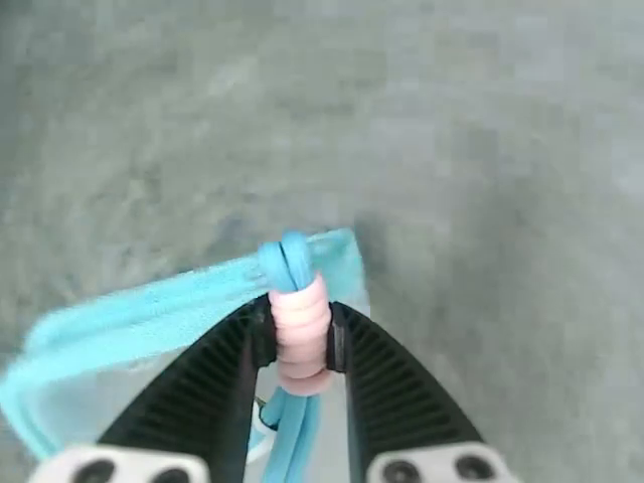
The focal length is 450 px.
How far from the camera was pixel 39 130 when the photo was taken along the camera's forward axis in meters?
0.16

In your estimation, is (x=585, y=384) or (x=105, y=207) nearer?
(x=105, y=207)

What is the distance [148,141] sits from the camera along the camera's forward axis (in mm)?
171

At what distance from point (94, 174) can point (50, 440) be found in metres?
0.11

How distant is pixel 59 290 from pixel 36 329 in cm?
1.8

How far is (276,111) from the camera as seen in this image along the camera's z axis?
176 millimetres

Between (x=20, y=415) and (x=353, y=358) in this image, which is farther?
(x=20, y=415)

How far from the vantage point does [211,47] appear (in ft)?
0.54

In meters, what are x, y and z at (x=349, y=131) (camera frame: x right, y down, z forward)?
(0.007, -0.045, 0.183)

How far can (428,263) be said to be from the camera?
0.679 ft

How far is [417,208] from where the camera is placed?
19.9 centimetres

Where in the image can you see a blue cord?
[285, 258]

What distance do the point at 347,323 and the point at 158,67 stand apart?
115 millimetres

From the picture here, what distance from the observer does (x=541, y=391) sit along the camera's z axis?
24.0 cm

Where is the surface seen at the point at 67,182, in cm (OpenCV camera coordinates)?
(-9.8, -2.2, 17.0)

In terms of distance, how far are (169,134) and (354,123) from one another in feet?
0.23

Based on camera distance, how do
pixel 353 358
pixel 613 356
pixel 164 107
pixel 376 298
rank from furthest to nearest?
pixel 613 356 > pixel 376 298 > pixel 164 107 > pixel 353 358

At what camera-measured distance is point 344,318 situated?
130 millimetres
